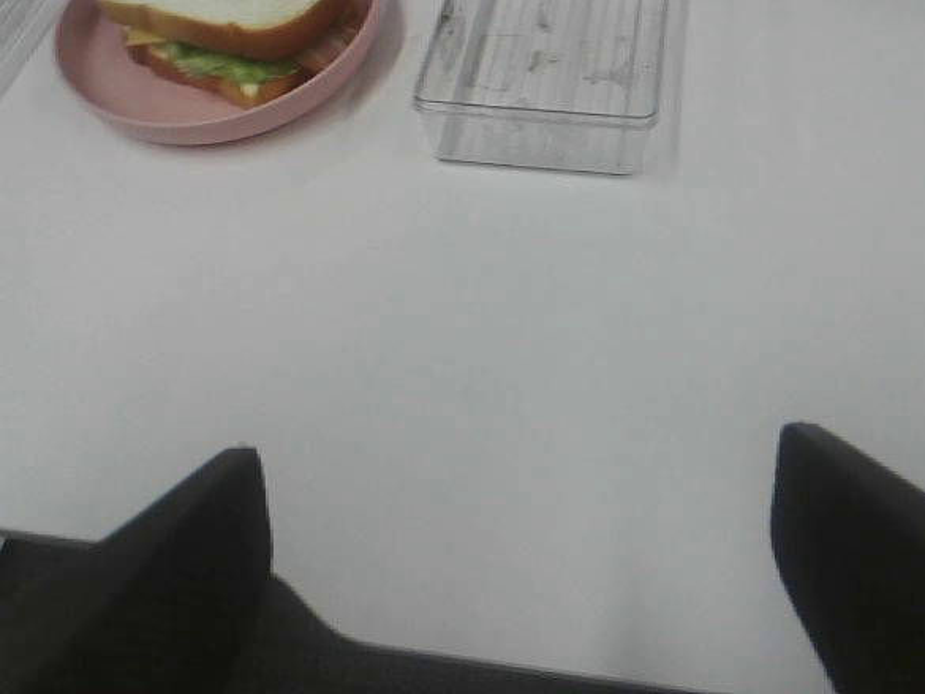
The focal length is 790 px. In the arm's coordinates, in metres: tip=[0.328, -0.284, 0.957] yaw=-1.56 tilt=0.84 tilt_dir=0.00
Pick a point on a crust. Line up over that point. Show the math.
Crust: pixel (279, 41)
Where the gripper would land: (487, 620)
Offset right in the image ≈ -0.122 m
Offset up in the image ≈ 0.310 m
Image right, in the arm's axes = (cos(yaw), sin(yaw)) = (cos(-1.56), sin(-1.56)) = (0.011, -1.000)
Image up, in the arm's axes = (-sin(yaw), cos(yaw)) = (1.000, 0.011)
Move = offset right × image right + offset up × image up = -0.122 × (0.011, -1.000) + 0.310 × (1.000, 0.011) = (0.309, 0.125) m
Target = tip + move = (0.328, -0.284) + (0.309, 0.125) = (0.637, -0.159) m
Length of the move = √(0.309² + 0.125²) = 0.333 m
Lined up already (within 0.02 m)? 0.333 ≥ 0.02, so no
